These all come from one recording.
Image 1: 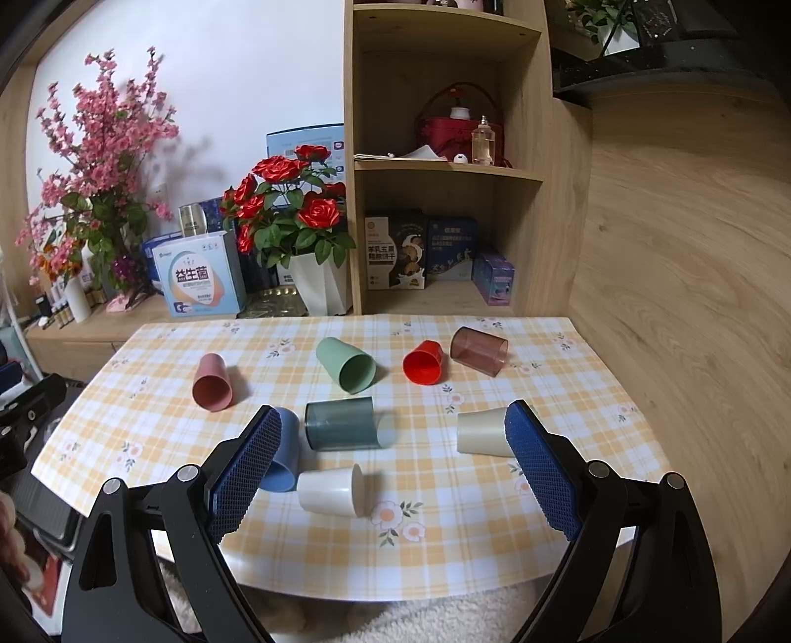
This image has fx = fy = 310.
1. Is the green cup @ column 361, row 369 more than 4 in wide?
No
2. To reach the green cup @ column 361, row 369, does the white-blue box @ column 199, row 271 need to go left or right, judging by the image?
Right
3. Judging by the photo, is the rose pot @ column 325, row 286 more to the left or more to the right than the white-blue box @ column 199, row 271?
Right
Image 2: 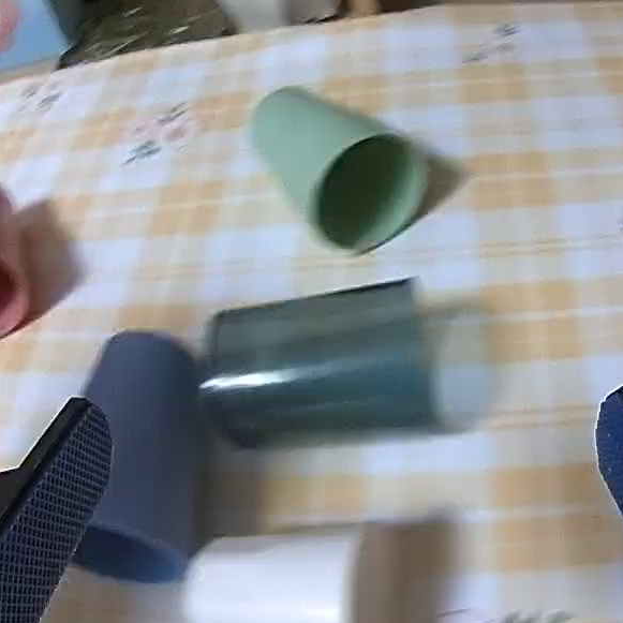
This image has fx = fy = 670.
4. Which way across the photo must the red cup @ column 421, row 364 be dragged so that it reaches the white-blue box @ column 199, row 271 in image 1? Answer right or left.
Left
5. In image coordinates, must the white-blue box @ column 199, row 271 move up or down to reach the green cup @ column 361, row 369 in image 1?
Down
